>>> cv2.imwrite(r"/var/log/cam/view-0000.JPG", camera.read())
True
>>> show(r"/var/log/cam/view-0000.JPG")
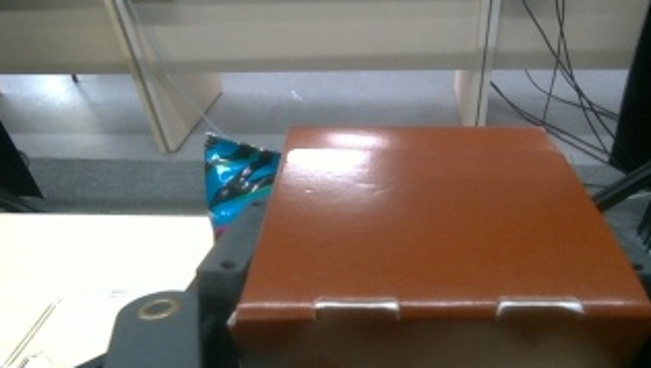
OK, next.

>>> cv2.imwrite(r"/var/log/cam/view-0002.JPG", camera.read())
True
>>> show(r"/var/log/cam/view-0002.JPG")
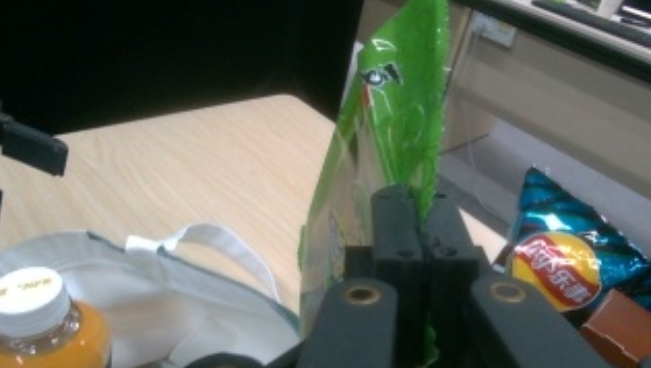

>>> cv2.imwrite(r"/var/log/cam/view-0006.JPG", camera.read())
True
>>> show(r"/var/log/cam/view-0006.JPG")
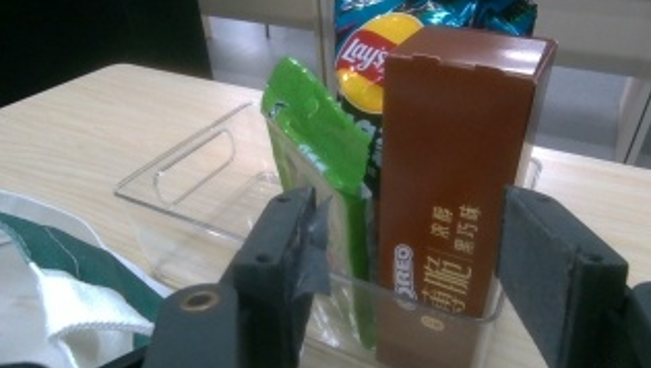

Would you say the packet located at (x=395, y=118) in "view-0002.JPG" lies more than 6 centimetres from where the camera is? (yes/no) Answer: yes
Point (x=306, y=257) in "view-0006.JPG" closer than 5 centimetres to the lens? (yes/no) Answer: no
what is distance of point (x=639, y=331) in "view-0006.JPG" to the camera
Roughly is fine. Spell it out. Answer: six centimetres
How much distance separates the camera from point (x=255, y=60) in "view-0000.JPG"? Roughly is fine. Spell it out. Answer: one hundred fifty-three centimetres
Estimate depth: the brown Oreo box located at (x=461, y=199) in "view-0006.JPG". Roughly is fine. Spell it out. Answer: seventeen centimetres
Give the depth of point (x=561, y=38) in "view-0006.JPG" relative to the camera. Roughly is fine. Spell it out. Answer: one hundred thirty-five centimetres
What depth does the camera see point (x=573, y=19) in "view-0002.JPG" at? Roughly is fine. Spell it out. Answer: one hundred forty centimetres
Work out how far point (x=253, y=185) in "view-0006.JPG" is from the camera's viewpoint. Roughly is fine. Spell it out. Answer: forty-four centimetres
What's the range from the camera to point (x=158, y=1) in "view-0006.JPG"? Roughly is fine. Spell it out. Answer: one hundred forty-seven centimetres
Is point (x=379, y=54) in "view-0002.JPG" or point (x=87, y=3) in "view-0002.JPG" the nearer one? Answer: point (x=379, y=54) in "view-0002.JPG"
